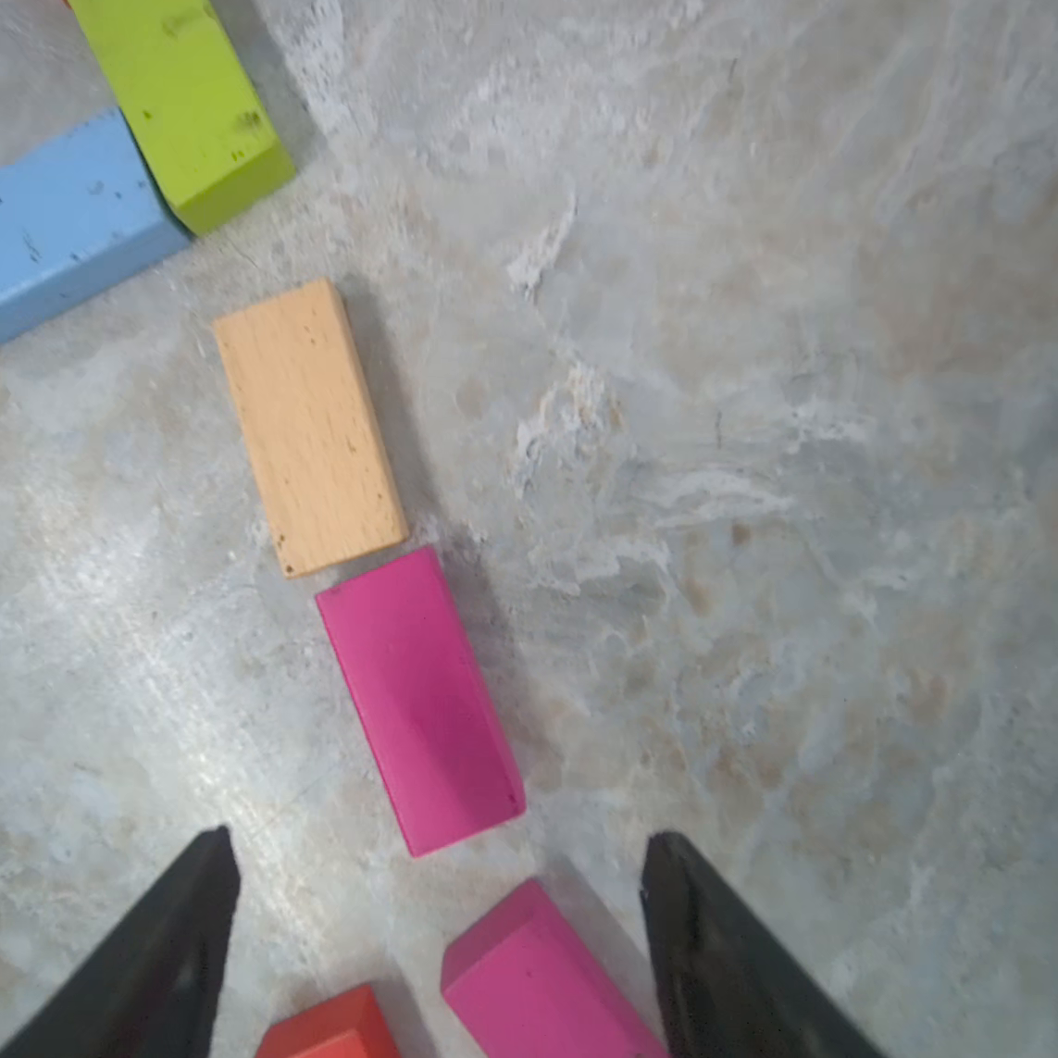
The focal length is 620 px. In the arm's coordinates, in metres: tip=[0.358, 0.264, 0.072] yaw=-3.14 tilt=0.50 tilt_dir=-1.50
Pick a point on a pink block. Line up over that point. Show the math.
Pink block: at (436, 738)
Where the gripper would land: (461, 761)
Gap right in the picture ≈ -0.006 m
Gap up in the picture ≈ 0.004 m
Picture right, in the arm's axes = (cos(yaw), sin(yaw)) = (cos(-3.14), sin(-3.14)) = (-1.000, -0.002)
Picture up, in the arm's axes = (-sin(yaw), cos(yaw)) = (0.002, -1.000)
Move = gap right × picture right + gap up × picture up = -0.006 × (-1.000, -0.002) + 0.004 × (0.002, -1.000) = (0.006, -0.004) m
Goal = tip + move = (0.358, 0.264) + (0.006, -0.004) = (0.364, 0.260) m
Length of the move = √(0.006² + (-0.004)²) = 0.007 m
Lined up before moving (within 0.02 m)? 0.007 < 0.02, so yes
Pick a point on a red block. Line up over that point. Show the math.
Red block: at (355, 1027)
Where the gripper would land: (461, 761)
Gap right in the picture ≈ -0.023 m
Gap up in the picture ≈ -0.057 m
Picture right, in the arm's axes = (cos(yaw), sin(yaw)) = (cos(-3.14), sin(-3.14)) = (-1.000, -0.002)
Picture up, in the arm's axes = (-sin(yaw), cos(yaw)) = (0.002, -1.000)
Move = gap right × picture right + gap up × picture up = -0.023 × (-1.000, -0.002) + (-0.057) × (0.002, -1.000) = (0.023, 0.057) m
Goal = tip + move = (0.358, 0.264) + (0.023, 0.057) = (0.381, 0.321) m
Length of the move = √(0.023² + 0.057²) = 0.061 m
Lined up before moving (within 0.02 m)? 0.061 ≥ 0.02, so no
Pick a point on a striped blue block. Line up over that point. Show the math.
Striped blue block: at (59, 225)
Where the gripper would land: (461, 761)
Gap right in the picture ≈ -0.097 m
Gap up in the picture ≈ 0.115 m
Picture right, in the arm's axes = (cos(yaw), sin(yaw)) = (cos(-3.14), sin(-3.14)) = (-1.000, -0.002)
Picture up, in the arm's axes = (-sin(yaw), cos(yaw)) = (0.002, -1.000)
Move = gap right × picture right + gap up × picture up = -0.097 × (-1.000, -0.002) + 0.115 × (0.002, -1.000) = (0.097, -0.115) m
Goal = tip + move = (0.358, 0.264) + (0.097, -0.115) = (0.455, 0.149) m
Length of the move = √(0.097² + (-0.115)²) = 0.150 m
Lined up before moving (within 0.02 m)? 0.150 ≥ 0.02, so no
